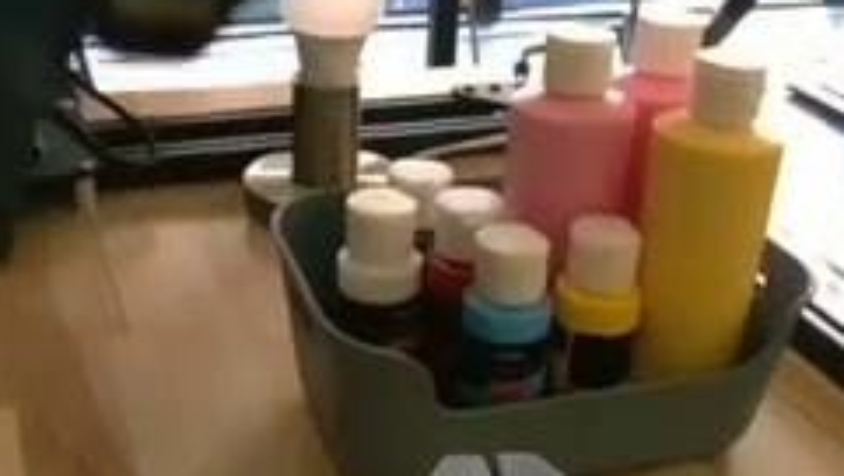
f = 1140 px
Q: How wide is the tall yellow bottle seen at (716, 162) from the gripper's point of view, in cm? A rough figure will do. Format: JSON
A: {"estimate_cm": 5}
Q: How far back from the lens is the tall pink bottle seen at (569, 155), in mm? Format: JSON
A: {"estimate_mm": 437}
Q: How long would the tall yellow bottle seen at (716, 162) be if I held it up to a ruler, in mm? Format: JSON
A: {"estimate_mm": 127}
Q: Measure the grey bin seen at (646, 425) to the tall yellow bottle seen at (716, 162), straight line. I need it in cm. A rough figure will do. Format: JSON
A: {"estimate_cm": 11}
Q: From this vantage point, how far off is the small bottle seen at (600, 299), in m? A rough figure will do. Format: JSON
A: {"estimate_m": 0.43}
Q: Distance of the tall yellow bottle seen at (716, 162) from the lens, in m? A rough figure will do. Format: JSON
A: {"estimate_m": 0.41}
